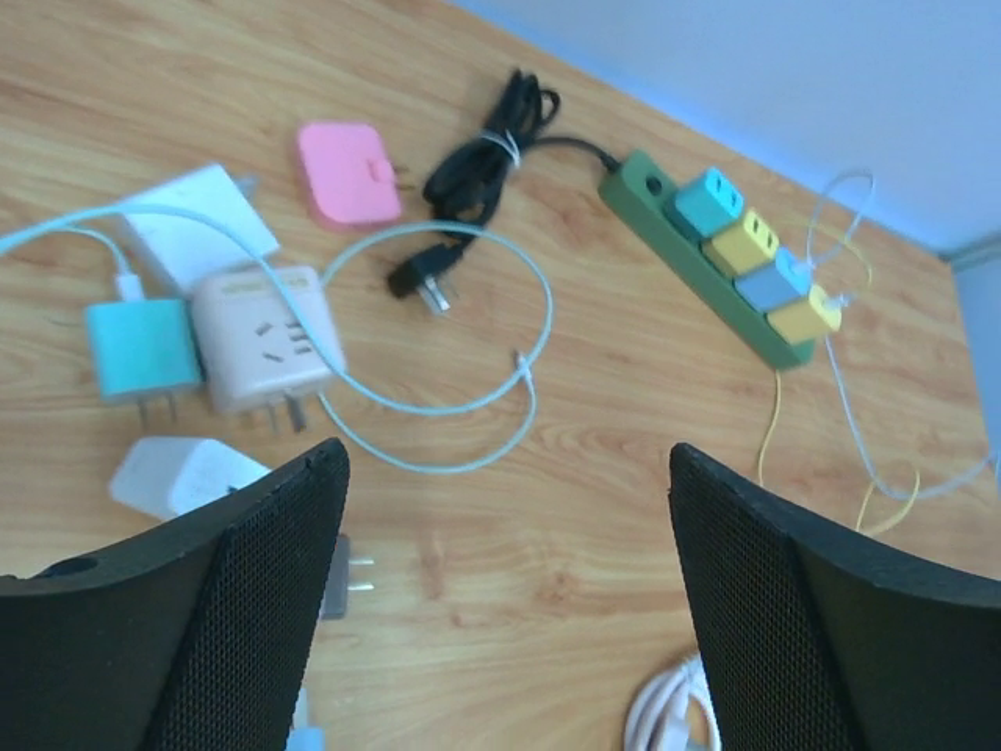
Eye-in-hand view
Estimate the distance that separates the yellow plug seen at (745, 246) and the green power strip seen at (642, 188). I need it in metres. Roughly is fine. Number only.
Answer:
0.09
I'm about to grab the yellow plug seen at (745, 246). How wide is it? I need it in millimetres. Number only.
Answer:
48
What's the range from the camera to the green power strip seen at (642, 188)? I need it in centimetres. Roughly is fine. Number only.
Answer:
49
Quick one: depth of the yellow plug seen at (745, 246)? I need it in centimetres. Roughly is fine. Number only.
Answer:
48
